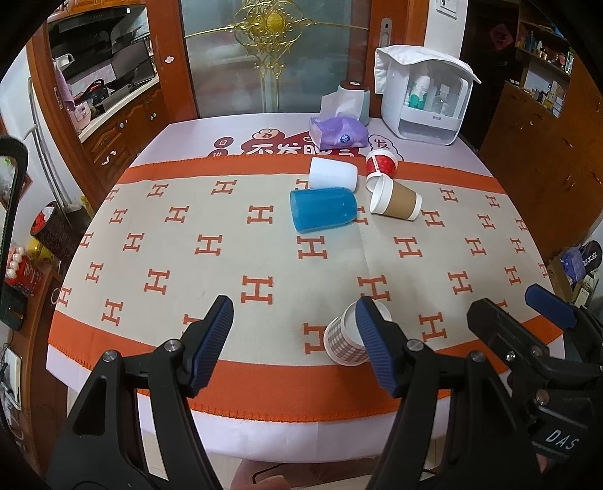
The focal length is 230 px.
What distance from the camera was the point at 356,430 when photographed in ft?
0.70

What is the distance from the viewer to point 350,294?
13.25 inches

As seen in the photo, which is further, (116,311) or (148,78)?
(148,78)

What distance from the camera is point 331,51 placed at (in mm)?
593

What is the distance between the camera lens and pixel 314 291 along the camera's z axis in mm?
340

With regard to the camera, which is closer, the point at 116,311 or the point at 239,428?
the point at 239,428

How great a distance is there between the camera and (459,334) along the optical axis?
28.3 cm

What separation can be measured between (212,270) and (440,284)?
0.39 meters

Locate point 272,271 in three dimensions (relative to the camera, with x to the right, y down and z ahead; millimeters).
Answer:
(-37, 52, 360)

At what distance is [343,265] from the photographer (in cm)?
36.7

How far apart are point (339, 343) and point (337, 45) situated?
845 mm

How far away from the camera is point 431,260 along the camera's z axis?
37.0cm

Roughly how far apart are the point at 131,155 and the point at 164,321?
1.67 m

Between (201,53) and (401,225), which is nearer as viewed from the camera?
(401,225)

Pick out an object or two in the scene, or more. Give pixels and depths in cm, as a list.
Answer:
- checked cup (345,339): 22.3 cm

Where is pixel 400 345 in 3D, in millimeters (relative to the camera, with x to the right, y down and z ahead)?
(41, 43, 78)

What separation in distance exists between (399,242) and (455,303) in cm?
15.3

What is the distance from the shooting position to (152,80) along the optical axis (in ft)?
4.67
